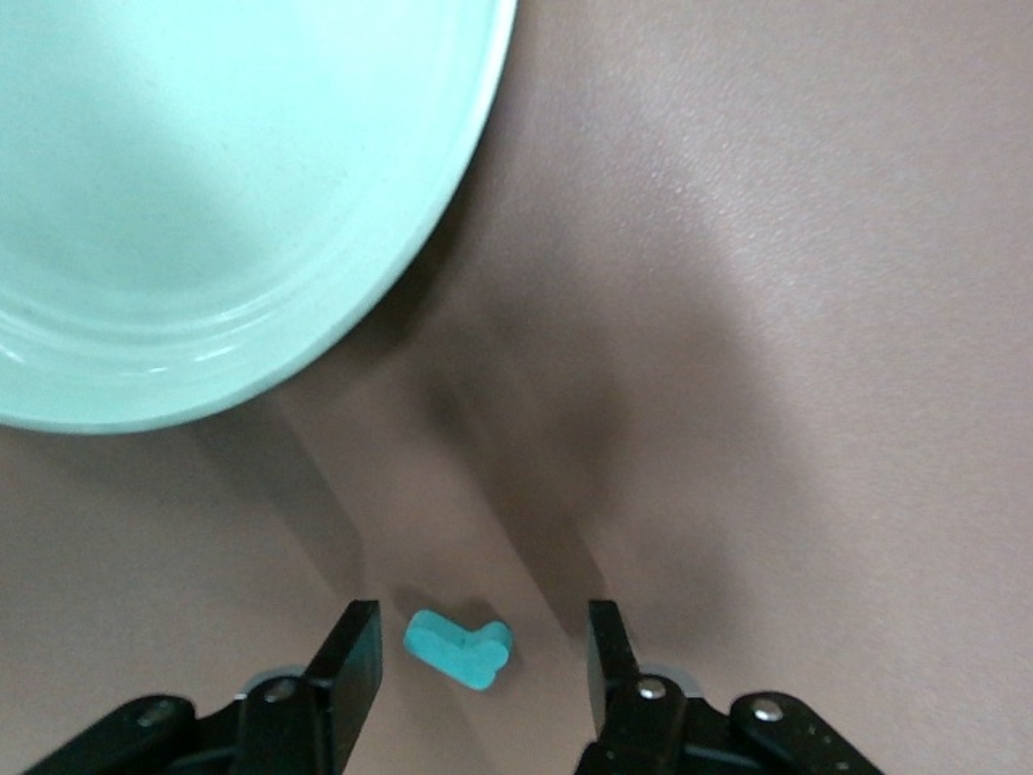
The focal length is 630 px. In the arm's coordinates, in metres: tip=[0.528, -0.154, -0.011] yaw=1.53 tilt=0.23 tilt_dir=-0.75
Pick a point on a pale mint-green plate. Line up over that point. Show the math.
Pale mint-green plate: pixel (228, 170)
Spot straight below the gripper: (482, 631)
Gap right in the image ≈ -0.056 m
Gap up in the image ≈ 0.116 m
Image right, in the arm's axes = (cos(yaw), sin(yaw)) = (cos(1.53), sin(1.53)) = (0.041, 0.999)
Image up, in the arm's axes = (-sin(yaw), cos(yaw)) = (-0.999, 0.041)
Move = gap right × image right + gap up × image up = -0.056 × (0.041, 0.999) + 0.116 × (-0.999, 0.041) = (-0.118, -0.051) m
Goal = tip + move = (0.528, -0.154) + (-0.118, -0.051) = (0.410, -0.205) m
Length of the move = √((-0.118)² + (-0.051)²) = 0.129 m
Lined up before moving (within 0.02 m)? 0.129 ≥ 0.02, so no
